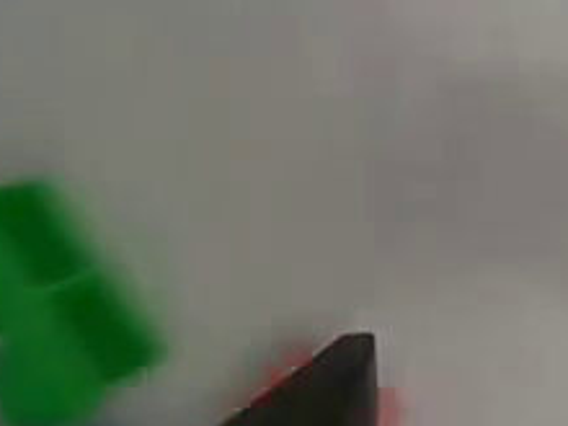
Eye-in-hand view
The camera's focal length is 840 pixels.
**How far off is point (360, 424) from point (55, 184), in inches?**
It's about 7.6in.

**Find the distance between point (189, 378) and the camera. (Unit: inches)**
About 10.1in from the camera.

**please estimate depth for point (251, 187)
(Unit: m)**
It's about 0.243m away.

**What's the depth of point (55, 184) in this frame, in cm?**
It's about 26.1cm away.

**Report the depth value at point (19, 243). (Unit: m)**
Somewhere near 0.241m.

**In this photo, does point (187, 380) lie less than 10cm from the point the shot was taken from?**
no

